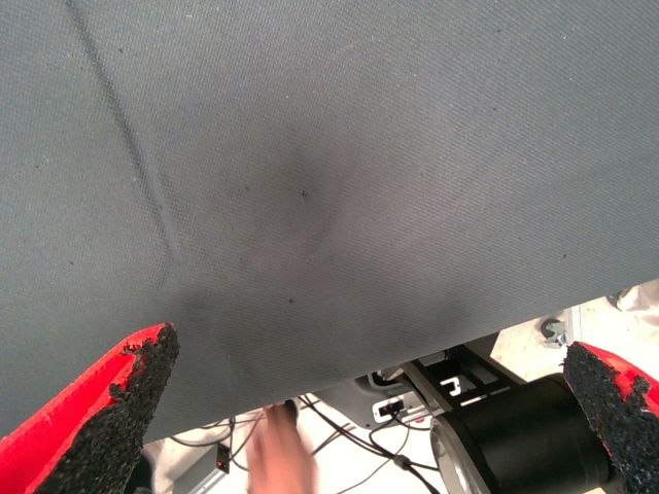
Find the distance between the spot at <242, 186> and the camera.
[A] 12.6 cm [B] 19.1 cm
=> A
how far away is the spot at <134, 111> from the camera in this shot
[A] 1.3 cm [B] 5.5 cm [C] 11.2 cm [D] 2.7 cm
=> C
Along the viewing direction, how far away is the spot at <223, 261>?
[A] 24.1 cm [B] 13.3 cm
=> B
